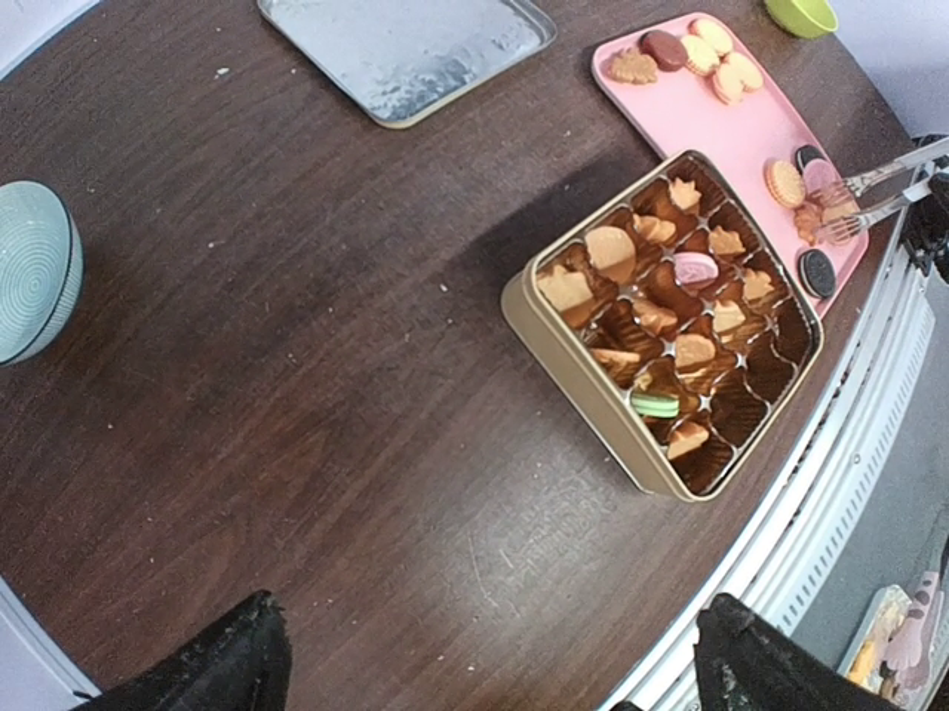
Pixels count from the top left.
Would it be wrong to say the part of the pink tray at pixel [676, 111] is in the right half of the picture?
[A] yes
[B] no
[B]

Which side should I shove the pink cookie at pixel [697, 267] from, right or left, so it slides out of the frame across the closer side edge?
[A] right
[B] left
[B]

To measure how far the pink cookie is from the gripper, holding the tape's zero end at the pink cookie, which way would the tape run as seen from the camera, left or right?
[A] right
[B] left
[B]

